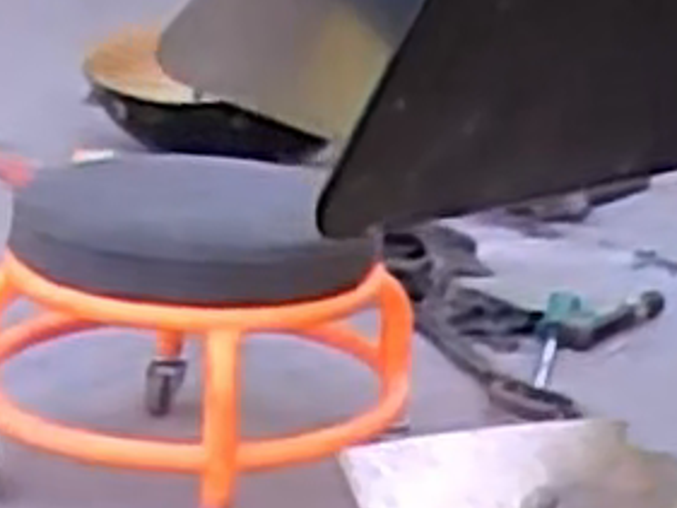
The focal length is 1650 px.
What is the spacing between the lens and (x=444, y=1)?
0.229m

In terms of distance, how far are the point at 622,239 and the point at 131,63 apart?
763 mm

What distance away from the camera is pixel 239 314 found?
1248mm

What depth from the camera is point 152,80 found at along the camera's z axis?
2.381 meters

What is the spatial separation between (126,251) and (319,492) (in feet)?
0.750

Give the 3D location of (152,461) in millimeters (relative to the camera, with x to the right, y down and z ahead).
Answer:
(-130, 148, 1216)

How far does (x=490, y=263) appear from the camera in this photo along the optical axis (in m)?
2.186

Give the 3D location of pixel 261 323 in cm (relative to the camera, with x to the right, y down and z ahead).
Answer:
(-5.7, 5.2, 126.7)

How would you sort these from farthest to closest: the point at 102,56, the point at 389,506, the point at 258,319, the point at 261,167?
1. the point at 102,56
2. the point at 261,167
3. the point at 258,319
4. the point at 389,506

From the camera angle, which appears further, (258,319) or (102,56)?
(102,56)

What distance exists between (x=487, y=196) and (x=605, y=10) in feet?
0.122

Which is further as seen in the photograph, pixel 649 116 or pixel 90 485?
pixel 90 485

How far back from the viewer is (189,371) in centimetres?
152.9

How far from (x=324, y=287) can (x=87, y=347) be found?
35.9 cm

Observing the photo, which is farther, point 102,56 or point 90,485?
point 102,56

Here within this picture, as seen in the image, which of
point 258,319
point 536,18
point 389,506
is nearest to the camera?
point 536,18

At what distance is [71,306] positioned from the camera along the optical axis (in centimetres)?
129.0

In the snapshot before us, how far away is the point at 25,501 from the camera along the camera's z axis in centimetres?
135.7

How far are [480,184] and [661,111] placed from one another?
0.065 m

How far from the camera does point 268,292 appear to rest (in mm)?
1260

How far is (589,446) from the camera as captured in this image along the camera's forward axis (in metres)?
0.333

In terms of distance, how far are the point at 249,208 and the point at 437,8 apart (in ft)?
3.888

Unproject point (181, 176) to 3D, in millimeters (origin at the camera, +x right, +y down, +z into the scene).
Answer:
(-133, -67, 1455)
